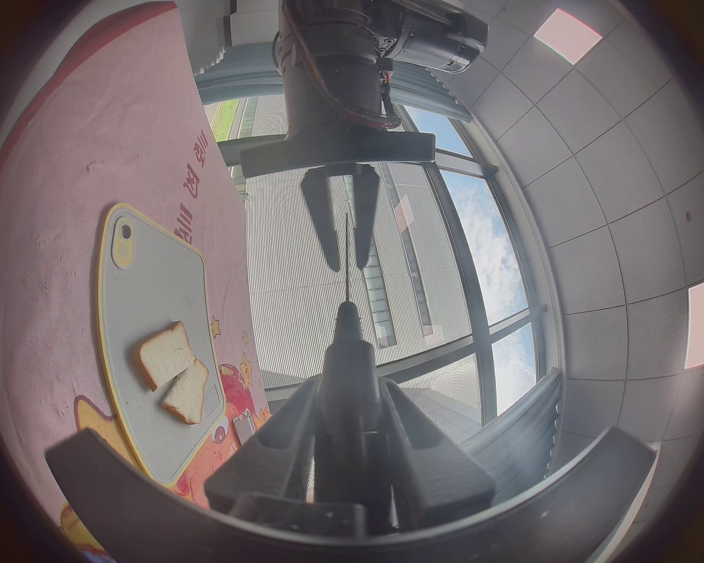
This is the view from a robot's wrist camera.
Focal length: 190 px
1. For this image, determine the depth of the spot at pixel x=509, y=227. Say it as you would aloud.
One hundred forty-four centimetres.
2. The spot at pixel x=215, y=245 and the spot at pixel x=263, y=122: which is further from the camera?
The spot at pixel x=263, y=122.
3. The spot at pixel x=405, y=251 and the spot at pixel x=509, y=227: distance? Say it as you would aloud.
One hundred twenty-one centimetres.
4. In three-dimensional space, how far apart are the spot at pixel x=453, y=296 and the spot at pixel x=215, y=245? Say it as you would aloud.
One hundred twenty-nine centimetres.
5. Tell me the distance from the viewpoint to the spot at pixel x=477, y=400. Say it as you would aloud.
One hundred five centimetres.
